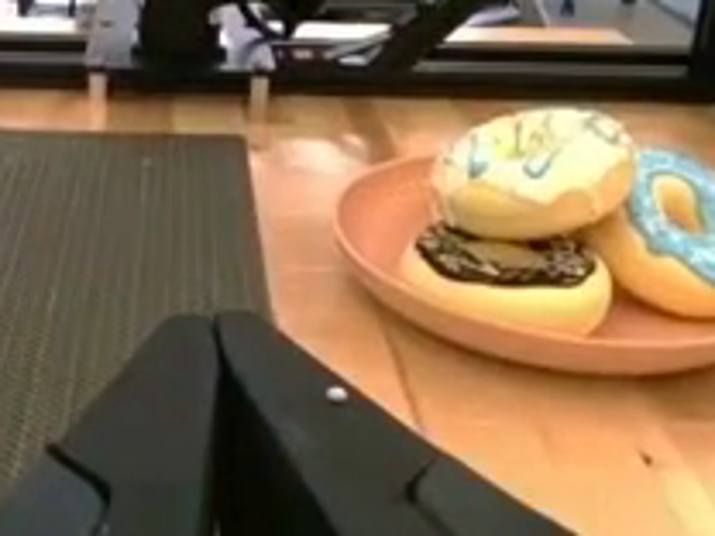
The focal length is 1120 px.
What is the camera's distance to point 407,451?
0.078 metres

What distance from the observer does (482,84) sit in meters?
0.757

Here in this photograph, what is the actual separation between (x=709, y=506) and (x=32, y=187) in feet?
1.119

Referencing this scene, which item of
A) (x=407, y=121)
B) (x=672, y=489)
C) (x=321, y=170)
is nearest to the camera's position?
(x=672, y=489)

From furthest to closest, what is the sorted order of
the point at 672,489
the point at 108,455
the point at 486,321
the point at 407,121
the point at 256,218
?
the point at 407,121 > the point at 256,218 > the point at 486,321 > the point at 672,489 > the point at 108,455

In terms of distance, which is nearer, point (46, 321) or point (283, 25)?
point (46, 321)

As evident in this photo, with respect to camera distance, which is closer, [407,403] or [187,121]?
[407,403]

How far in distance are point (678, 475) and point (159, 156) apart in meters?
0.321

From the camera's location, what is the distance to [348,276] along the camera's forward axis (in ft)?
1.652

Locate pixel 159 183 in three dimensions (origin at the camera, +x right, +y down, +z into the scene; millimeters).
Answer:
(-105, -44, 578)

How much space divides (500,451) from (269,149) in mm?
283

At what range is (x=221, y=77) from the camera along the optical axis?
702mm

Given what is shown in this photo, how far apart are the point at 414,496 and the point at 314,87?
0.679m

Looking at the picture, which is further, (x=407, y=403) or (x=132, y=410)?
(x=407, y=403)

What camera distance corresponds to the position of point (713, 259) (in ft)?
1.578

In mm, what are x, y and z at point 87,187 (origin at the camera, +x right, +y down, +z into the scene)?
(-140, -41, 563)

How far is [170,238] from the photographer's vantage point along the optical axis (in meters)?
0.520

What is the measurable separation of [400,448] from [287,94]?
2.175 feet

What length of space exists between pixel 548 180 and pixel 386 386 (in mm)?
108

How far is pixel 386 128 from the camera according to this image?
0.684 metres

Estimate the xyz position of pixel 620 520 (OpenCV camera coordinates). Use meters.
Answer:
(0.078, 0.078, 0.379)

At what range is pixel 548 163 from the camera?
18.62 inches

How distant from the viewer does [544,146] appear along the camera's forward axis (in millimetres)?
479
